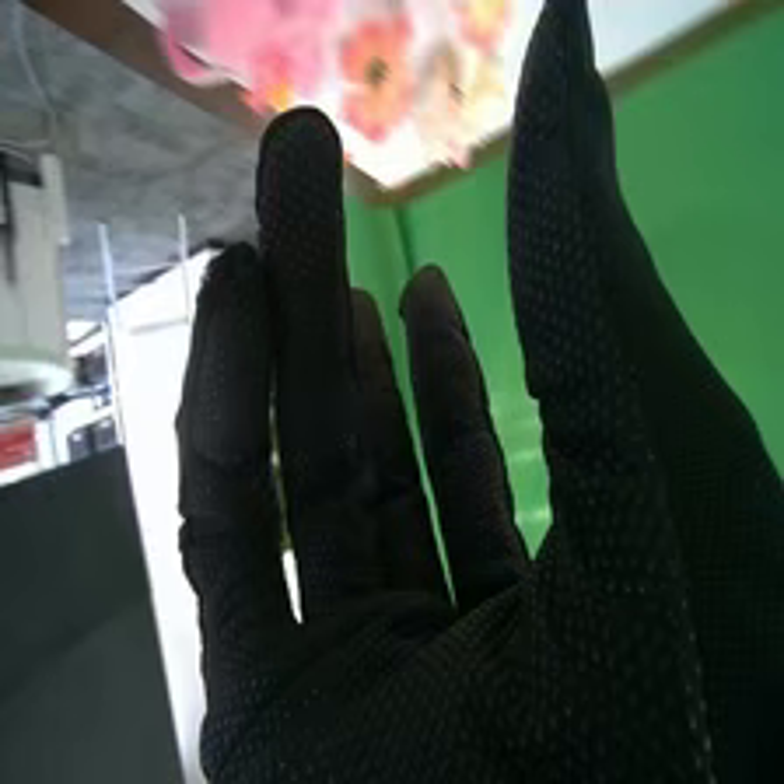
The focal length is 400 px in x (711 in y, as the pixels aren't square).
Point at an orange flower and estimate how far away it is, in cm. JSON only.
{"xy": [376, 99], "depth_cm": 22.0}
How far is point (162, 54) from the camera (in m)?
0.189
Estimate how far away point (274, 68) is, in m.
0.190
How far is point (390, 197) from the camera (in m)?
0.432
